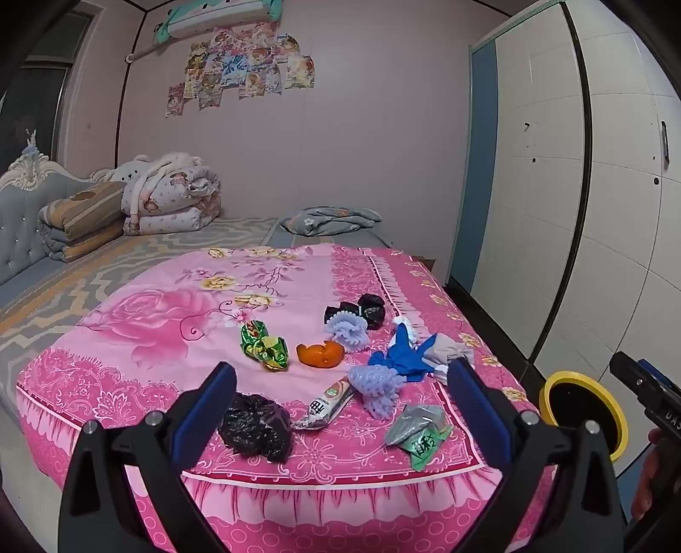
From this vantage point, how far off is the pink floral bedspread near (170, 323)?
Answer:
The distance from the camera to the pink floral bedspread near (170, 323) comes out to 0.431m.
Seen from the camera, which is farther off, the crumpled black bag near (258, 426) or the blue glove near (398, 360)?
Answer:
Given the crumpled black bag near (258, 426) and the blue glove near (398, 360), the farther one from the lens is the blue glove.
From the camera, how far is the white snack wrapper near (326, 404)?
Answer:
In this image, the depth of the white snack wrapper near (326, 404) is roughly 0.276m.
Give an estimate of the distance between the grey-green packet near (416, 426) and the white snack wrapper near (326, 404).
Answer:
Between the grey-green packet near (416, 426) and the white snack wrapper near (326, 404), the distance is 0.104m.
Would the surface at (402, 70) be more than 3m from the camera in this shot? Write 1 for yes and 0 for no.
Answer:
0
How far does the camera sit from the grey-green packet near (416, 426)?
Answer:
The distance from the camera to the grey-green packet near (416, 426) is 0.226m.
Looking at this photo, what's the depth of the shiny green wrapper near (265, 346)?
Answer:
The camera is separated from the shiny green wrapper near (265, 346) by 0.365m.
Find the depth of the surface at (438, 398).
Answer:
From the viewpoint of this photo, the surface at (438, 398) is 0.318m away.
